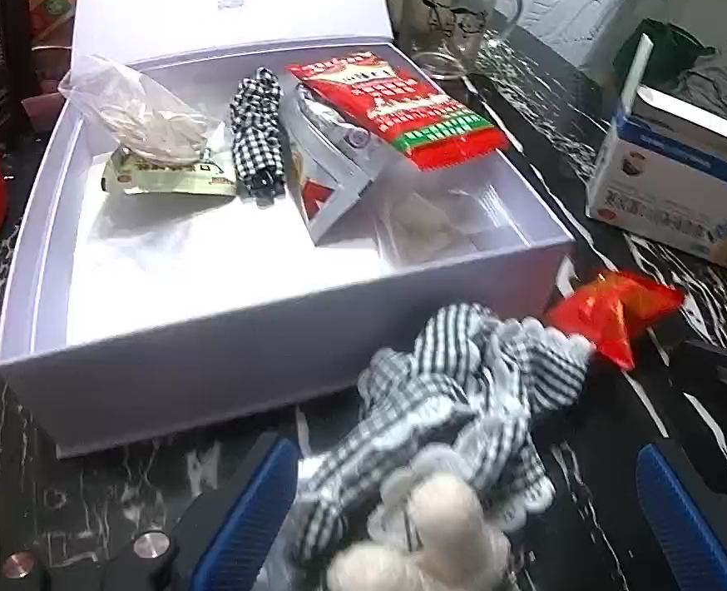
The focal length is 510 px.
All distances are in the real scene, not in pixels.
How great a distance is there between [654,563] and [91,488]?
21.9 cm

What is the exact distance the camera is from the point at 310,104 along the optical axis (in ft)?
0.849

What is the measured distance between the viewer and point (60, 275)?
218 mm

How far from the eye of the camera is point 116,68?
21.9 cm

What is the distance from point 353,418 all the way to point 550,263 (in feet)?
0.330

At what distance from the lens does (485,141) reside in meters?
0.231

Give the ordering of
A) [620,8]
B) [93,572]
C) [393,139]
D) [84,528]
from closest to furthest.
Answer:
[93,572], [84,528], [393,139], [620,8]

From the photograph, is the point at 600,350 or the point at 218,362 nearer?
the point at 218,362

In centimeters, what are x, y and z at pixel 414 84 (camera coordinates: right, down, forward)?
(2.5, -11.6, 26.5)

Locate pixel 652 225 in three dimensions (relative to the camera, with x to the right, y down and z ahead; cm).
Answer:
(17.9, -4.5, 28.1)

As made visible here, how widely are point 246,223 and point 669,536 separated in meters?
0.241

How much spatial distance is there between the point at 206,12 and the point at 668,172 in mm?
313

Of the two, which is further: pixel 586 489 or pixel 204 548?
pixel 586 489

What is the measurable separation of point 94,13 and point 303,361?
11.21 inches

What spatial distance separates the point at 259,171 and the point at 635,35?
206.5cm

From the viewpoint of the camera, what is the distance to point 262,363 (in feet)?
0.585

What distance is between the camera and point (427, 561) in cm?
11.6

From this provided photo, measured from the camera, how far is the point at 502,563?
12.9 cm

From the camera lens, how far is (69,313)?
220 mm

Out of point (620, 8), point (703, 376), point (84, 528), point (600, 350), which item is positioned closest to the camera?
point (703, 376)

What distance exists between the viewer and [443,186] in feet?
0.768

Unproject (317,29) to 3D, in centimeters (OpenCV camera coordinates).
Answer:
(-3.8, -17.9, 31.4)

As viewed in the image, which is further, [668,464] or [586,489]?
[586,489]
